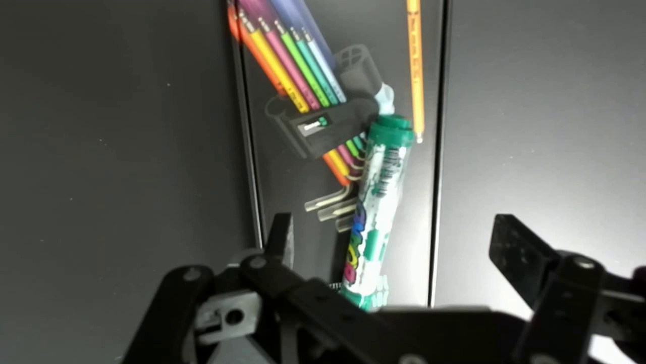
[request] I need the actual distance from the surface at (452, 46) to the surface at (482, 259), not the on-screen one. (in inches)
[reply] 5.4in.
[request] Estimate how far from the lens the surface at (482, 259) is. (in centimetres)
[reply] 24.9cm.
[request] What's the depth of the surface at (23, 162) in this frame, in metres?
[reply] 0.188m.
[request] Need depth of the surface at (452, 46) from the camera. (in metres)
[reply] 0.202m.
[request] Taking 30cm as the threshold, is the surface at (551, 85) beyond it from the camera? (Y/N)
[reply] N.
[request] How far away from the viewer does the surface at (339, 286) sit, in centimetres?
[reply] 19.7cm.
